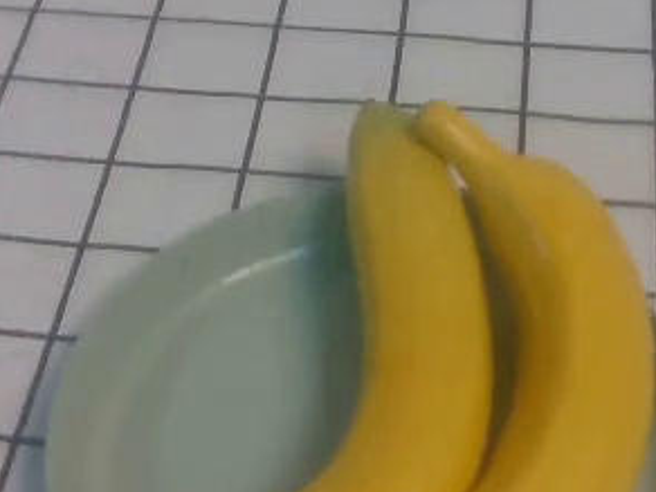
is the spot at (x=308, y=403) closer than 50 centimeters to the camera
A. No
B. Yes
B. Yes
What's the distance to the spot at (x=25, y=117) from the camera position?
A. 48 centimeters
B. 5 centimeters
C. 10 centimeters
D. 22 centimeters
A. 48 centimeters
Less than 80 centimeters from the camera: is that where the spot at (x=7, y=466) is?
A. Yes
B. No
A. Yes
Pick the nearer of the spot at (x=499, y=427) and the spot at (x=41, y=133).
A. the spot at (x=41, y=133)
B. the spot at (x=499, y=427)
B. the spot at (x=499, y=427)
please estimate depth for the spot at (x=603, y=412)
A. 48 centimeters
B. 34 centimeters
B. 34 centimeters
